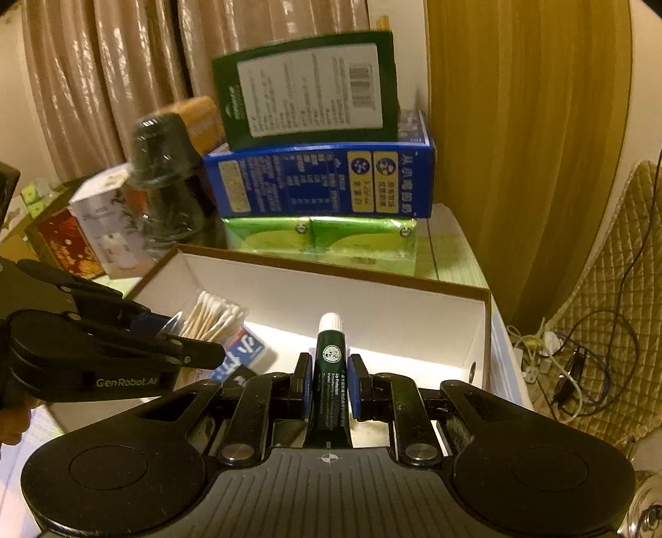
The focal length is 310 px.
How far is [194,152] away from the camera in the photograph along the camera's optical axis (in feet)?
1.209

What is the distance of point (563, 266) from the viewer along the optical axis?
674mm

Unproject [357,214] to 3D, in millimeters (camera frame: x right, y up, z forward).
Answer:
(32, 65, 375)

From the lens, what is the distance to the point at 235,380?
0.902 feet

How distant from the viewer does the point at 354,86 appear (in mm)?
282

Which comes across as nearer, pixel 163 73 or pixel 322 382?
pixel 322 382

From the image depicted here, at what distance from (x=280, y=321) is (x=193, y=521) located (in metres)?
0.330

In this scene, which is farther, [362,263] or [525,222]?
[525,222]

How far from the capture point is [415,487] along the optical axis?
1.76 inches

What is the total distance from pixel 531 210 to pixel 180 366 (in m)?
0.699

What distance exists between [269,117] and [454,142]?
0.349 metres

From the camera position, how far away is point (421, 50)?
1.428 feet

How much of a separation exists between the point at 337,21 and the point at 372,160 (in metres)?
1.101

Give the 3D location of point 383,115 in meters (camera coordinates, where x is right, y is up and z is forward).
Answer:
(0.055, 0.162, 0.298)

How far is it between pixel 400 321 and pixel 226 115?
11.83 inches

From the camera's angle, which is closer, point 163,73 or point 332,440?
point 332,440

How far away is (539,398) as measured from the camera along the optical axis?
0.555 metres

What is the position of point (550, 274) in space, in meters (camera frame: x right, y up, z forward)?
(0.585, -0.006, 0.688)

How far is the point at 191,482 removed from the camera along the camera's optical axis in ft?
0.140

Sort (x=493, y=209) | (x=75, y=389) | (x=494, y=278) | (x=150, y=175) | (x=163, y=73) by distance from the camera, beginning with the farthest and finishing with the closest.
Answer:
1. (x=163, y=73)
2. (x=494, y=278)
3. (x=493, y=209)
4. (x=150, y=175)
5. (x=75, y=389)

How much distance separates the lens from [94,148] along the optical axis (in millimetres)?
1232

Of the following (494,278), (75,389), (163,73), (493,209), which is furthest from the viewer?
(163,73)

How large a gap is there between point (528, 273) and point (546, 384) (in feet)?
0.930
